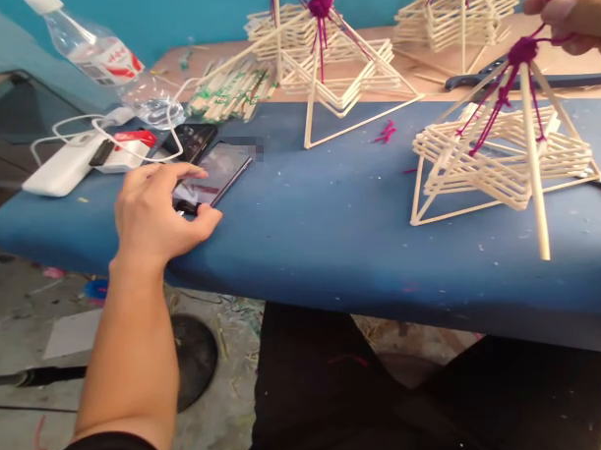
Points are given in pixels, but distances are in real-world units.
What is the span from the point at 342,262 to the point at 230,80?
463 millimetres

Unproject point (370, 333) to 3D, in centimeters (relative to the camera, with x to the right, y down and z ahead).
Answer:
(23.6, 47.0, 105.0)

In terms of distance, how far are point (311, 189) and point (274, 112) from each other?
0.694 feet

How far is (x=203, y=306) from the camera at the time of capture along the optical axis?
1291mm

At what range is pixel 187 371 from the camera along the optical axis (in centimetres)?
114.7

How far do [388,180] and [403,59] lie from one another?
0.327 metres

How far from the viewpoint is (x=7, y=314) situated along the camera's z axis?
171.2cm

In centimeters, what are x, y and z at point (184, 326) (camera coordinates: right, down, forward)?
(-41.7, 49.3, 125.1)

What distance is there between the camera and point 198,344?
1.212m

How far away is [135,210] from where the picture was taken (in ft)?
1.101

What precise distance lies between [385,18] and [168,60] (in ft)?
1.545

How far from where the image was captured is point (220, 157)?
0.657m

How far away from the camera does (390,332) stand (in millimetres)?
1039

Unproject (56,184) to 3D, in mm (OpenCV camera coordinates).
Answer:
(-359, -82, 506)

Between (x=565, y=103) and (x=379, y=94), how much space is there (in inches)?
9.47

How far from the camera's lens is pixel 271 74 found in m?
0.542

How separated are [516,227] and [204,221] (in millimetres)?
311

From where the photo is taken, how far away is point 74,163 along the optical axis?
0.514 metres
